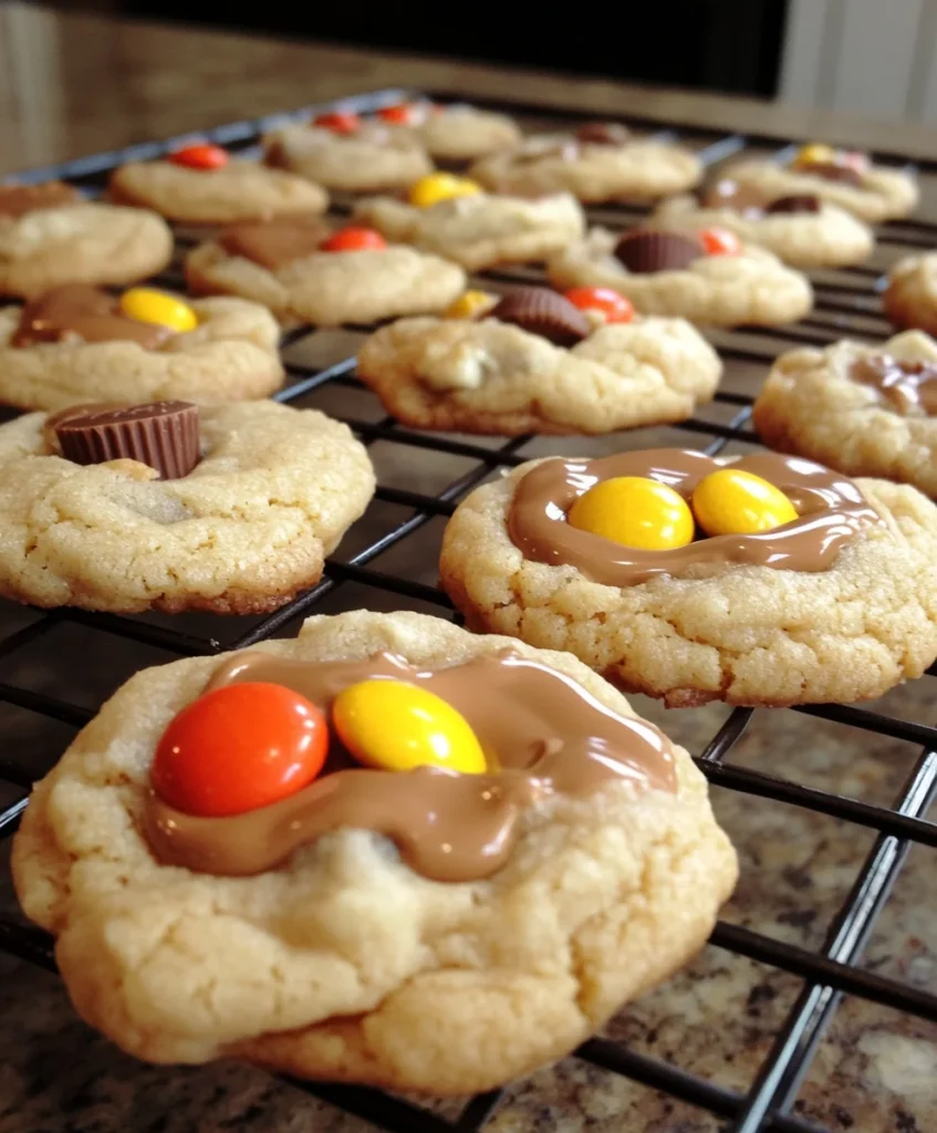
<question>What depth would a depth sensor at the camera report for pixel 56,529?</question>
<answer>Approx. 22.5 centimetres</answer>
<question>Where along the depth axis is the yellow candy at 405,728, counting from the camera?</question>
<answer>Approx. 17.8 centimetres</answer>
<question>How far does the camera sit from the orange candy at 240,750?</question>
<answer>Approx. 17.6 centimetres</answer>
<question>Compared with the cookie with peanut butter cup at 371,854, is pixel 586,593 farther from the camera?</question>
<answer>Yes</answer>
